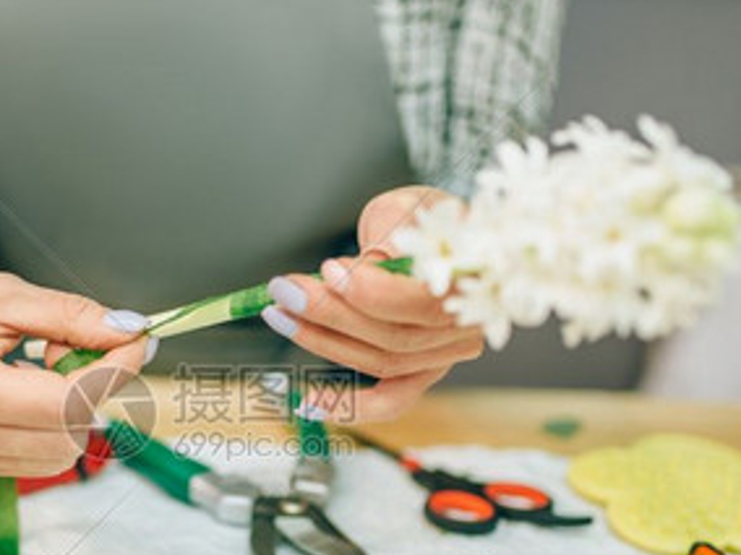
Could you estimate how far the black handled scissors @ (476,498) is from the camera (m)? 0.699
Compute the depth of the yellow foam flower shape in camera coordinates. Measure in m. 0.710
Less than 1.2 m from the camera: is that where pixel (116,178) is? yes
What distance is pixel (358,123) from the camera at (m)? 0.728
